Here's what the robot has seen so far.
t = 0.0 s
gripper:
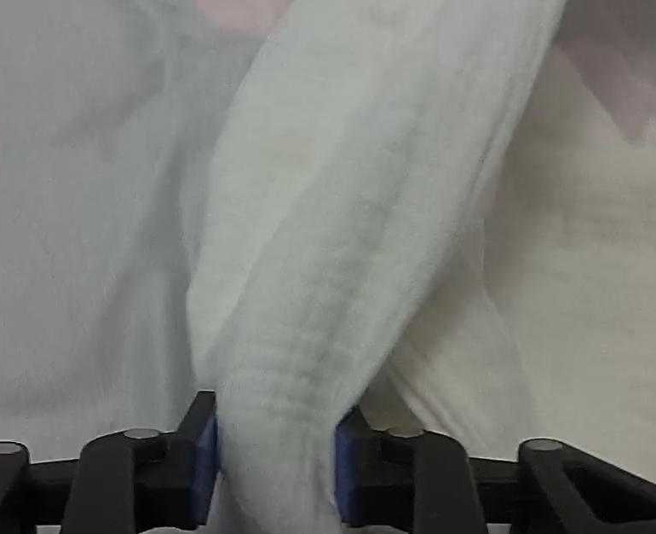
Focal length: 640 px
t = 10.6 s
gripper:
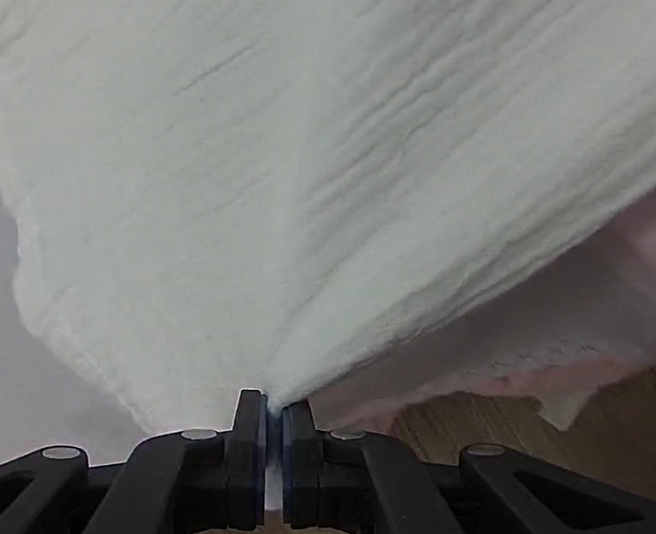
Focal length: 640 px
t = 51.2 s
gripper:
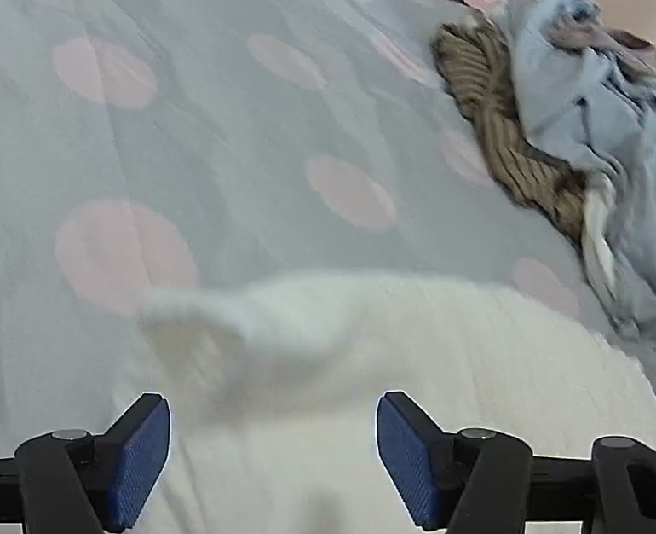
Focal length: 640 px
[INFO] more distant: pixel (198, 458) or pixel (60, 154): Pixel (60, 154).
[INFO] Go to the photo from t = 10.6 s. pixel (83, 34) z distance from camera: 21.3 cm.
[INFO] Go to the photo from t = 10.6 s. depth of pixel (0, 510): 7.9 cm.
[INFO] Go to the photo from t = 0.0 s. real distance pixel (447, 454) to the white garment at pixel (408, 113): 7.3 cm.
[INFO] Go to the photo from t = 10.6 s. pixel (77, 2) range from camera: 21.3 cm.
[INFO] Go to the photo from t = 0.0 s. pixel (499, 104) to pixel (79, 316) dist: 13.6 cm.
